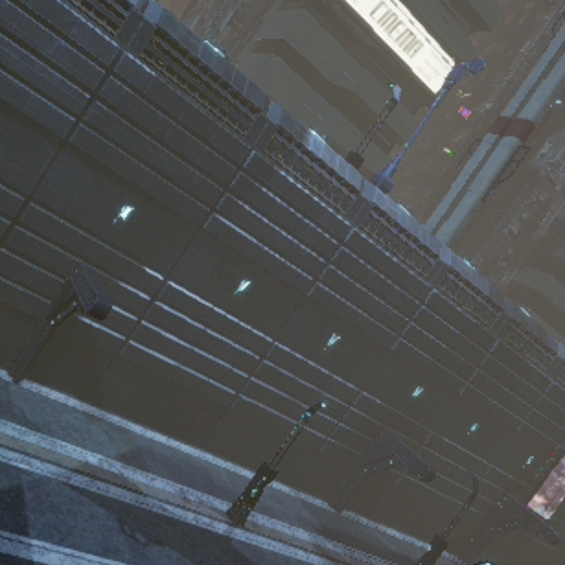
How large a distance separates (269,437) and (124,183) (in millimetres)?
14031

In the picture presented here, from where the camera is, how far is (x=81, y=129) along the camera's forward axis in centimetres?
1906

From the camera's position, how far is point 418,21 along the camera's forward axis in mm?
37061

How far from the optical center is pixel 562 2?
50.3 meters

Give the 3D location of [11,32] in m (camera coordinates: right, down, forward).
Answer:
(-8.37, -7.76, 17.09)

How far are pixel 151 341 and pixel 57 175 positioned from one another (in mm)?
7488

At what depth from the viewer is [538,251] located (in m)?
50.5

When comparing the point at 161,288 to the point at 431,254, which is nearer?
the point at 161,288

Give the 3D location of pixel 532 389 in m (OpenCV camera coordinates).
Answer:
(13.87, 5.97, 35.63)

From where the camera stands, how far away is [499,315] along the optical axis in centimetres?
3291

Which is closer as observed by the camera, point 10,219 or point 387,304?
point 10,219

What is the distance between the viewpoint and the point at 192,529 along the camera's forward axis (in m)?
19.4

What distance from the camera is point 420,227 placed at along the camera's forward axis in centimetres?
2891

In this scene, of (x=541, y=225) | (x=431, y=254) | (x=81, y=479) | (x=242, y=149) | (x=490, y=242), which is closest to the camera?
(x=81, y=479)

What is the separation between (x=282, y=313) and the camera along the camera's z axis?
25895 mm

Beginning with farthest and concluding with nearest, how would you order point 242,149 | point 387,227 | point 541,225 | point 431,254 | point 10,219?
point 541,225, point 431,254, point 387,227, point 242,149, point 10,219

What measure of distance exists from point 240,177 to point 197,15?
23.7m

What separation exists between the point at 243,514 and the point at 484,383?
17.1 m

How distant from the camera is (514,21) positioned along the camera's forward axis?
5553 cm

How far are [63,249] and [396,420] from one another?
19281 millimetres

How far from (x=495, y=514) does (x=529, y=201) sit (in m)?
22.1

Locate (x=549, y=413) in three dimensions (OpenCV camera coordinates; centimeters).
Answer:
(1538, 761, 3720)
